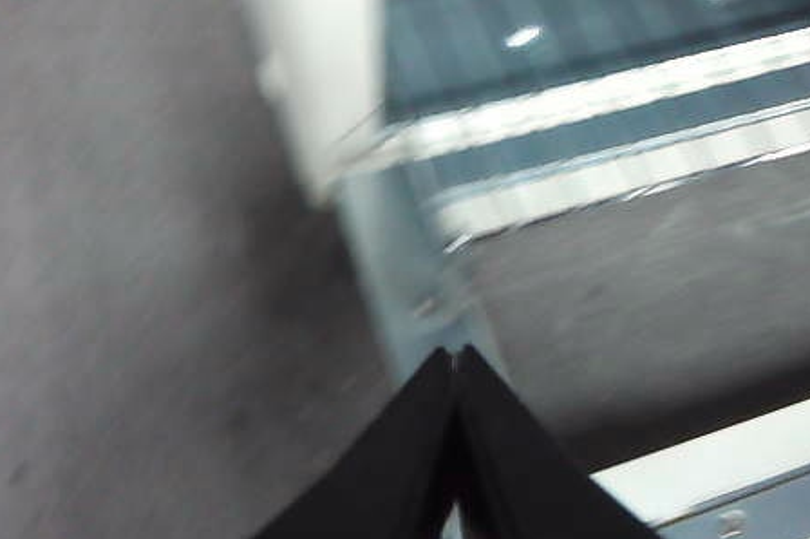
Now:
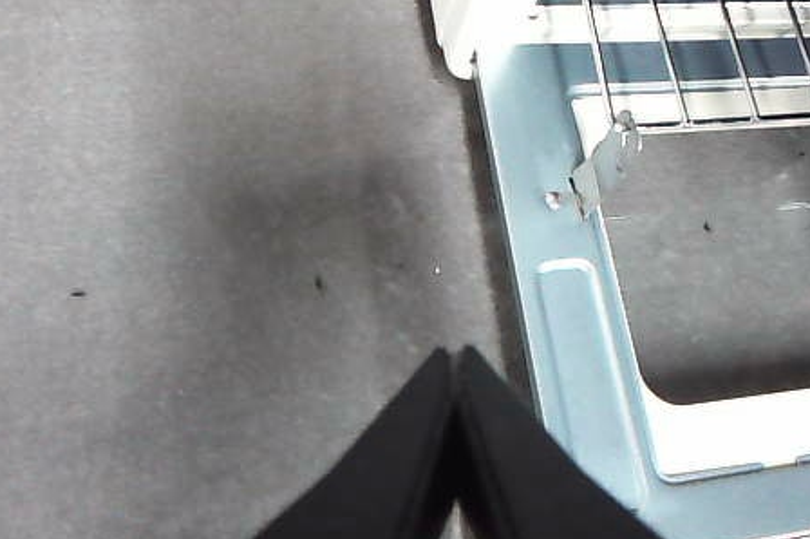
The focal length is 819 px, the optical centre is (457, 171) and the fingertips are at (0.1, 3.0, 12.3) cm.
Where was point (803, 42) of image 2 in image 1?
[668, 102]
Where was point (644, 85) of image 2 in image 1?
[507, 178]
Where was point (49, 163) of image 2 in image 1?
out of view
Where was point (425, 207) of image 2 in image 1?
[328, 329]
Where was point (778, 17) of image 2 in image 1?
[637, 84]
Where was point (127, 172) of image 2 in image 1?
[47, 351]
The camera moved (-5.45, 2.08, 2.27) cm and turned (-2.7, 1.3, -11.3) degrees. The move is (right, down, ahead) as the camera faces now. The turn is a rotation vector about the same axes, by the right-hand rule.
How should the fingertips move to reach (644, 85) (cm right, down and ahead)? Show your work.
In image 1: (507, 178)
Lens distortion: small
Without the rotation = (507, 178) rotated by (2.7, -1.3, 11.3) degrees = (490, 147)
Parallax in x = 490 - 644 = -154 px
Pixels from centre = 490 - 457 = 33 px
Depth = (focal length * move right - pixels from centre * move ahead) / parallax = (819 * (-5.45) - 33 * 2.27) / (-154) = (-4463.55 - 74.91) / (-154) = -4538.46 / (-154) = 29.5 cm
Right of the camera = (x - centre x) * depth / focal length = (644 - 457) * 29.5 / 819 = 6.7 cm
Down from the camera = (y - centre y) * depth / focal length = (85 - 171) * 29.5 / 819 = -3.1 cm
From the fingertips = (right, down, depth) - fingertips = (6.7, -3.1, 29.5) - (0.1, 3.0, 12.3) = (6.6, -6.1, 17.2) cm
Between the fingers? no
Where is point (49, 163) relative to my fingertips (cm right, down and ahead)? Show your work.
In image 1: out of view, so can't triangulate
Depth ≈ 27.5 cm
Right of the camera = (x - centre x) * depth / focal length = (49 - 457) * 27.5 / 819 = -13.7 cm
Down from the camera = (y - centre y) * depth / focal length = (163 - 171) * 27.5 / 819 = -0.3 cm
From the fingertips = (right, down, depth) - fingertips = (-13.7, -0.3, 27.5) - (0.1, 3.0, 12.3) = (-13.8, -3.3, 15.2) cm
Between the fingers? no
